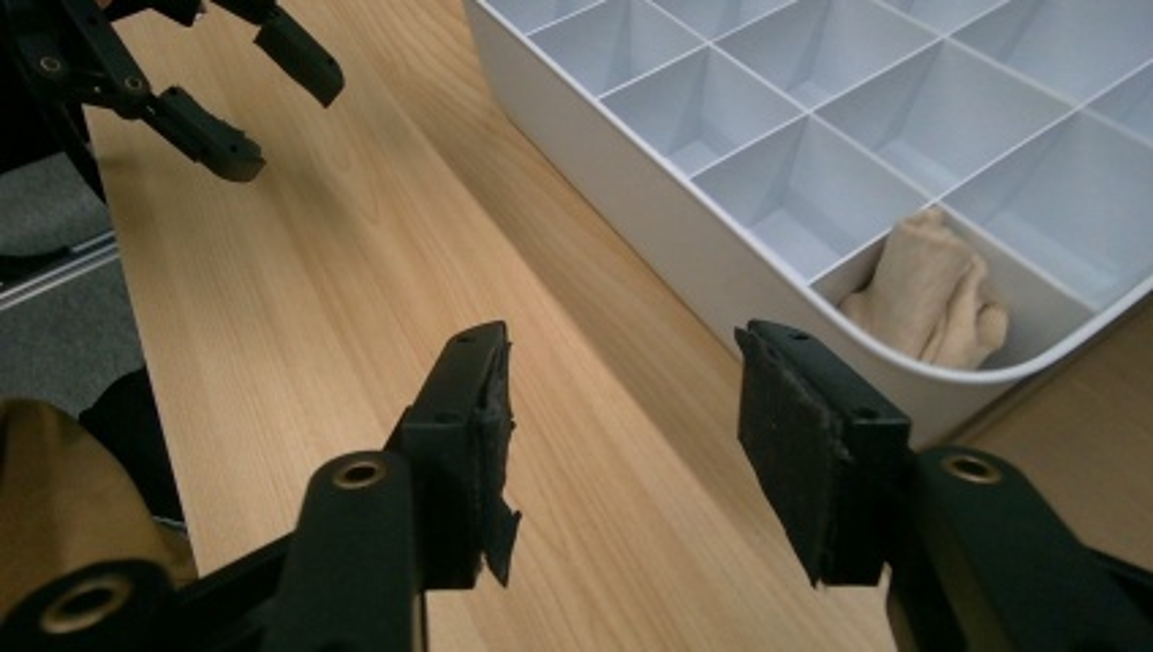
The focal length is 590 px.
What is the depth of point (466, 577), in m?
0.07
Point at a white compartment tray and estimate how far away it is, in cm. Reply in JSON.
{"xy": [939, 74], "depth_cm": 26.4}
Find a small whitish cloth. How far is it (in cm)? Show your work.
Pixel: (925, 305)
Edge pixels: (882, 255), (1002, 339)
Span in pixels = sqrt((1002 - 882)**2 + (339 - 255)**2) = 146 px
True span ~ 5.1 cm
Depth = focal length * true span / span in pixels = 590 * 5.1 / 146 = 20.6 cm
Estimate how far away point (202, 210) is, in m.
0.33
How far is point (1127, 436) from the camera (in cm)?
21.4
